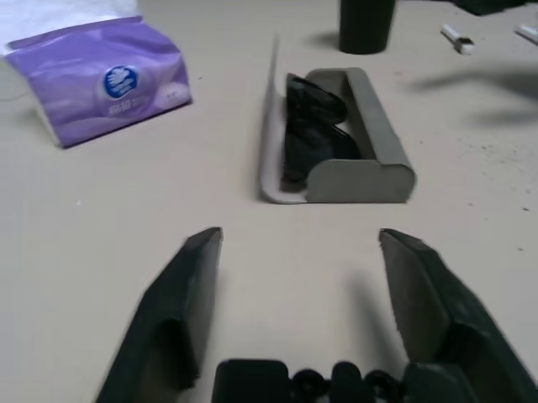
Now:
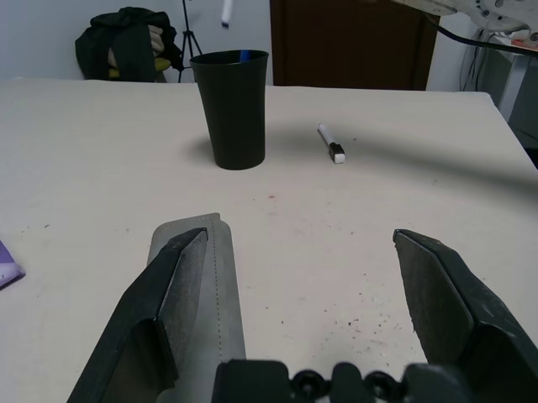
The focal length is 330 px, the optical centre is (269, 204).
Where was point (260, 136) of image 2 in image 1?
[389, 20]
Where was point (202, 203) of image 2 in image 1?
hidden
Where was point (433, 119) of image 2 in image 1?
out of view
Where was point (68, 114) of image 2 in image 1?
[190, 14]
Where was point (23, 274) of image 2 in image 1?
[191, 100]
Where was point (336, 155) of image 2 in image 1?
[464, 46]
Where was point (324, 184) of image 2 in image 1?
[450, 67]
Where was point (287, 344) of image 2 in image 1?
[425, 153]
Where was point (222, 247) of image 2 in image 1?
[367, 81]
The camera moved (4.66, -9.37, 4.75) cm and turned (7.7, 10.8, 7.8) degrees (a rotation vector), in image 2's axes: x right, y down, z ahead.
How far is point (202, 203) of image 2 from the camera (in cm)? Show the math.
Same point in image 1: hidden, so can't triangulate
Depth by eye ≈ 31.6 cm
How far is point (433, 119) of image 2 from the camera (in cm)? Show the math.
Same point in image 1: out of view, so can't triangulate
Depth by eye ≈ 46.6 cm
